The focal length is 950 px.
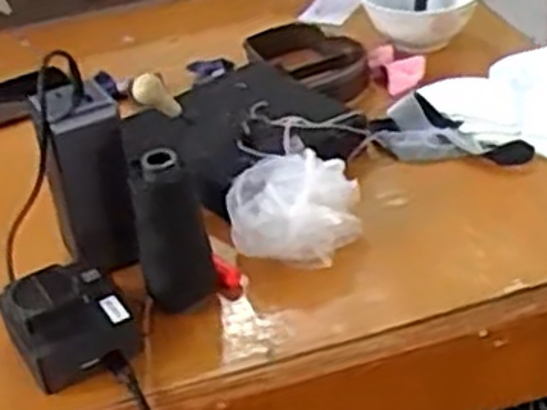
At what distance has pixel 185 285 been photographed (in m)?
0.651

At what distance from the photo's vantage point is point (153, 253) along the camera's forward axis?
0.637 metres

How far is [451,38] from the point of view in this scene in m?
0.918

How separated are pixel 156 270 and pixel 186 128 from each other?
0.179 m

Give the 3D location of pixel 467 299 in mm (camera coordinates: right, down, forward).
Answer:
(129, 63, 631)

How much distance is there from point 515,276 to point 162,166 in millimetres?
246

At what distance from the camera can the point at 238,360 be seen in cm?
60.6

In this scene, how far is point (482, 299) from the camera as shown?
0.631 metres

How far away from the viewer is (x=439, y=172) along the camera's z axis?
76.4cm

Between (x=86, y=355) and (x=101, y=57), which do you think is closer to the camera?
(x=86, y=355)

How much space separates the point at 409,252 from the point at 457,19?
31.7cm

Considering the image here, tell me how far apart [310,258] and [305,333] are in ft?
0.226

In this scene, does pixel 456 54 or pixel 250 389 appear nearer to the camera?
pixel 250 389

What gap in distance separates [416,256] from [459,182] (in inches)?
4.17

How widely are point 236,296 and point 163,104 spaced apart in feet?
0.614

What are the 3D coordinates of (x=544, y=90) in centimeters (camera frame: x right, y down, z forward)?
(24.6, -10.3, 85.9)

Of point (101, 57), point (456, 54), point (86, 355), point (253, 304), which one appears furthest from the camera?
point (101, 57)

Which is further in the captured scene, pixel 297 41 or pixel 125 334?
pixel 297 41

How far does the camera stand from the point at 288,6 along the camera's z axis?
43.80 inches

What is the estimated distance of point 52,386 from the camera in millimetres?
593

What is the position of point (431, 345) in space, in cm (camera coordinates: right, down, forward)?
(10.4, 9.2, 62.3)

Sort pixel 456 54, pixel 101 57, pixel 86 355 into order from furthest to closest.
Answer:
pixel 101 57
pixel 456 54
pixel 86 355

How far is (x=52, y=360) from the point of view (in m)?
0.590
